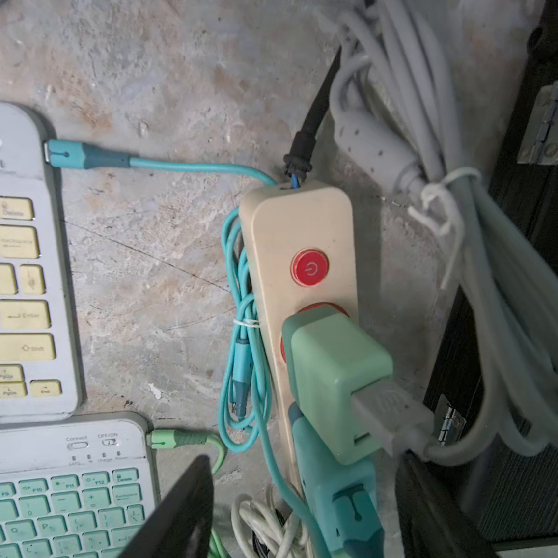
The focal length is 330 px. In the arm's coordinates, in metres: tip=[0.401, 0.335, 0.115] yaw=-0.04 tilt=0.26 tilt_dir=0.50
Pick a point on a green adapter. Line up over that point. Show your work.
Green adapter: at (336, 359)
Going straight down, the gripper lands at: (268, 350)
Error right in the picture ~ 0.023 m
Error up in the picture ~ 0.013 m (measured parallel to the ground, though from here the point appears below the landing spot)
Picture right, in the arm's axes = (cos(yaw), sin(yaw)) = (cos(-0.04), sin(-0.04)) = (0.999, -0.040)
Picture up, in the arm's axes = (-sin(yaw), cos(yaw)) = (0.040, 0.999)
Move = error right * picture right + error up * picture up = 0.023 * (0.999, -0.040) + 0.013 * (0.040, 0.999) = (0.023, 0.012) m
Target = tip + move = (0.401, 0.335) + (0.023, 0.012) = (0.424, 0.347) m
Distance to move = sqrt(0.023**2 + 0.012**2) = 0.026 m
Lined up before the move (within 0.02 m)? 0.026 >= 0.02, so no
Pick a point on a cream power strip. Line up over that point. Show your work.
Cream power strip: at (297, 226)
Going straight down, the gripper lands at: (268, 350)
Error right in the picture ~ 0.014 m
Error up in the picture ~ 0.055 m
Picture right, in the arm's axes = (cos(yaw), sin(yaw)) = (cos(-0.04), sin(-0.04)) = (0.999, -0.040)
Picture up, in the arm's axes = (-sin(yaw), cos(yaw)) = (0.040, 0.999)
Move = error right * picture right + error up * picture up = 0.014 * (0.999, -0.040) + 0.055 * (0.040, 0.999) = (0.016, 0.054) m
Target = tip + move = (0.401, 0.335) + (0.016, 0.054) = (0.417, 0.389) m
Distance to move = sqrt(0.016**2 + 0.054**2) = 0.056 m
Lined up before the move (within 0.02 m)? 0.056 >= 0.02, so no
